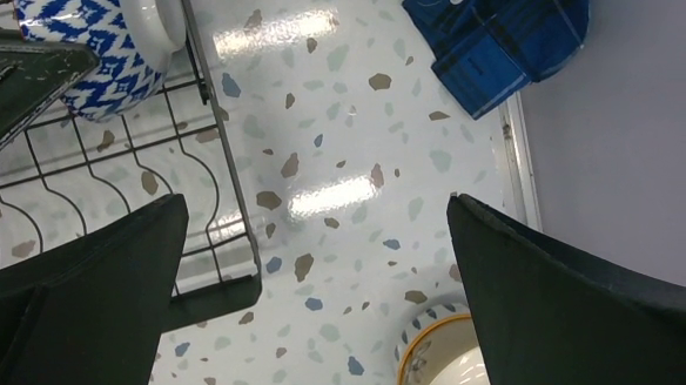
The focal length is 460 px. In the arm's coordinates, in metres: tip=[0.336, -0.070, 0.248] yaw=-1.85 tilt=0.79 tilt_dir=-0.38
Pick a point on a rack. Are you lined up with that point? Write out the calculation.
Rack: pixel (73, 174)
Going straight down, the gripper lands at: (287, 141)
Offset right in the picture ≈ -0.172 m
Offset up in the picture ≈ -0.025 m
Picture right, in the arm's axes = (cos(yaw), sin(yaw)) = (cos(-1.85), sin(-1.85)) = (-0.276, -0.961)
Picture up, in the arm's axes = (-sin(yaw), cos(yaw)) = (0.961, -0.276)
Move = offset right · picture right + offset up · picture up = -0.172 · (-0.276, -0.961) + (-0.025) · (0.961, -0.276) = (0.023, 0.172) m
Goal = tip + move = (0.336, -0.070) + (0.023, 0.172) = (0.359, 0.102) m
Distance to move = √(0.023² + 0.172²) = 0.174 m
Lined up (within 0.02 m)? 0.174 ≥ 0.02, so no
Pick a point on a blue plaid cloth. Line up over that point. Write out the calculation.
Blue plaid cloth: pixel (502, 18)
Going straight down, the gripper lands at: (287, 141)
Offset right in the picture ≈ 0.161 m
Offset up in the picture ≈ 0.097 m
Picture right, in the arm's axes = (cos(yaw), sin(yaw)) = (cos(-1.85), sin(-1.85)) = (-0.276, -0.961)
Picture up, in the arm's axes = (-sin(yaw), cos(yaw)) = (0.961, -0.276)
Move = offset right · picture right + offset up · picture up = 0.161 · (-0.276, -0.961) + 0.097 · (0.961, -0.276) = (0.049, -0.181) m
Goal = tip + move = (0.336, -0.070) + (0.049, -0.181) = (0.385, -0.251) m
Distance to move = √(0.049² + (-0.181)²) = 0.188 m
Lined up before moving (within 0.02 m)? 0.188 ≥ 0.02, so no
